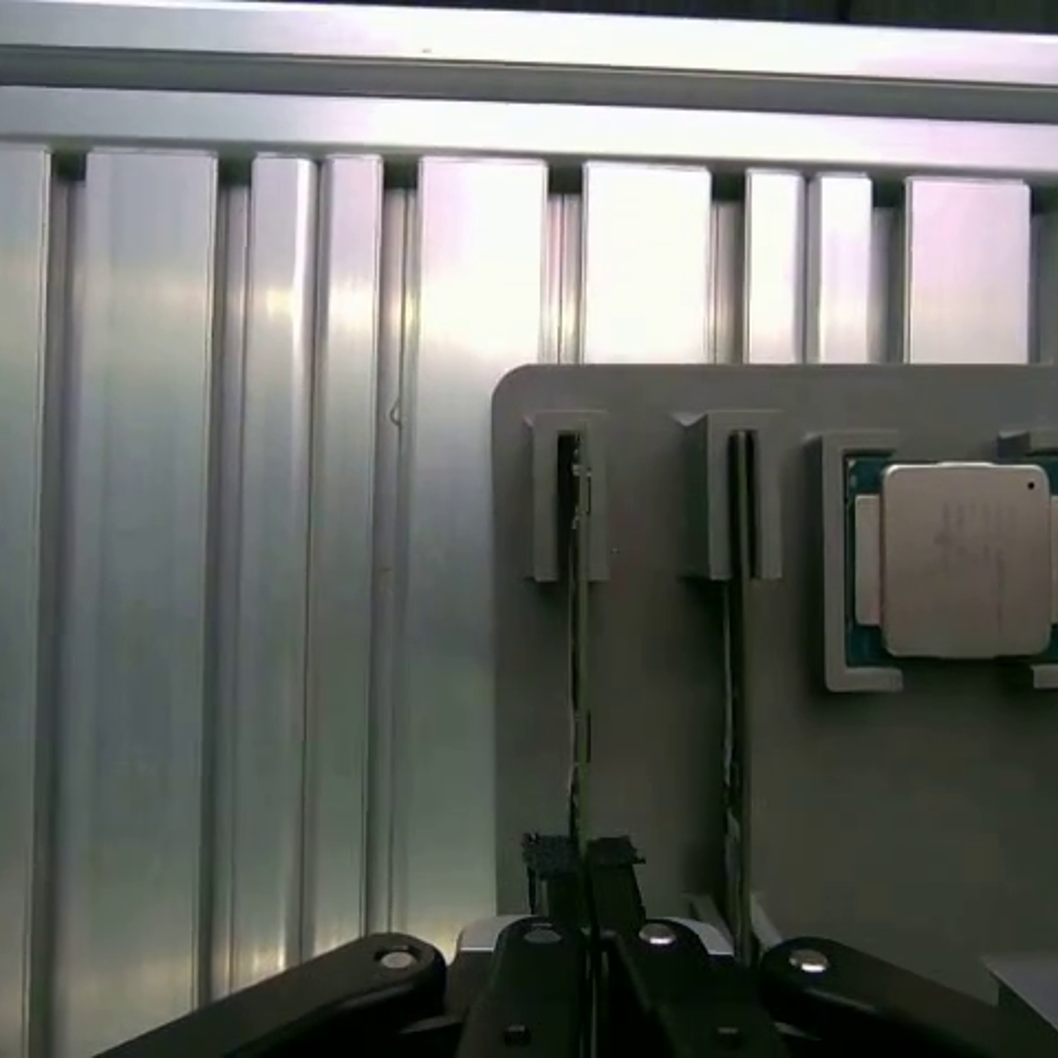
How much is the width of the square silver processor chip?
About 38 millimetres
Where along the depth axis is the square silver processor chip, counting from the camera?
About 190 millimetres
